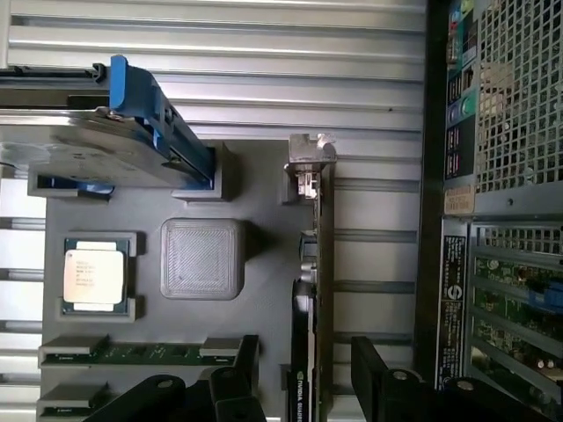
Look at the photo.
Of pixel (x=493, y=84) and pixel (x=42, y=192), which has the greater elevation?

Pixel (x=493, y=84)

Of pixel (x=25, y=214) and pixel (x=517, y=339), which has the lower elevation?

Pixel (x=25, y=214)

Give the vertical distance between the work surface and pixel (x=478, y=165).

5.7 centimeters

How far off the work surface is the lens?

26.3 centimeters

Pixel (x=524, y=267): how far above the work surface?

8.2 centimeters

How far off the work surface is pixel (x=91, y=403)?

3.0 centimeters

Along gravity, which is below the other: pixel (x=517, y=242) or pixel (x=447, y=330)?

Pixel (x=447, y=330)

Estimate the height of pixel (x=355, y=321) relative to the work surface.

0.0 centimeters

